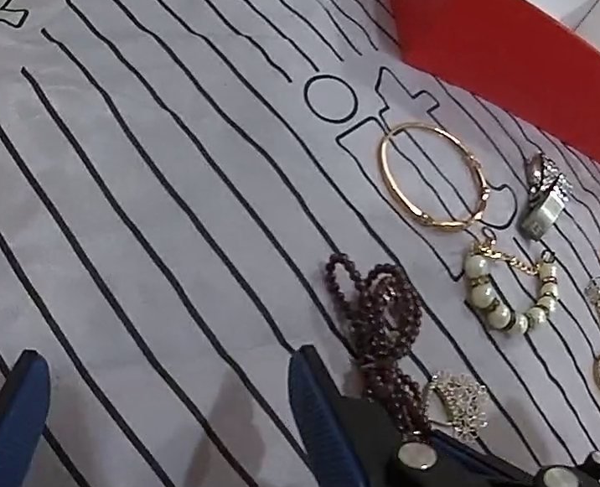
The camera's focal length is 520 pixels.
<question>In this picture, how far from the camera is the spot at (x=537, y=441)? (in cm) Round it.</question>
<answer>Estimated at 19 cm.</answer>
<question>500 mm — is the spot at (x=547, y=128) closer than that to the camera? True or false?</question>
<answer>true</answer>
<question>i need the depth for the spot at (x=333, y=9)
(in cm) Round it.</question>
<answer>Its depth is about 25 cm.</answer>
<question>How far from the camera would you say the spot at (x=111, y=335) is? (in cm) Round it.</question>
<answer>Around 14 cm.</answer>
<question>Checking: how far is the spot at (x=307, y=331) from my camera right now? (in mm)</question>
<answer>Somewhere near 163 mm.</answer>
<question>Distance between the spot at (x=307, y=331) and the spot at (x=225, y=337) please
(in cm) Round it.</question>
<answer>About 3 cm, straight-line.</answer>
